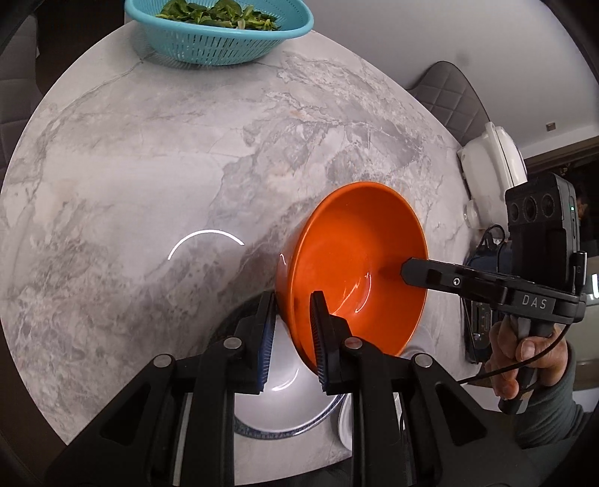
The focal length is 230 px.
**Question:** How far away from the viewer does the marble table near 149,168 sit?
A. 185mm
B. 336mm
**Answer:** A. 185mm

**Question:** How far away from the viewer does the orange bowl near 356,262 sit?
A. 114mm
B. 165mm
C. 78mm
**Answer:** B. 165mm

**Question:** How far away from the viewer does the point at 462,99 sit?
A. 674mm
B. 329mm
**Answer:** A. 674mm

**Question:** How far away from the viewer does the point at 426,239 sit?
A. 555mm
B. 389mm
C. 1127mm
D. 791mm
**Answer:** B. 389mm

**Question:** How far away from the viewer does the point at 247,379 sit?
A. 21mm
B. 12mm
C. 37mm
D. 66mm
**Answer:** D. 66mm

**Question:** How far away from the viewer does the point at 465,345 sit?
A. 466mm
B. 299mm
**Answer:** A. 466mm

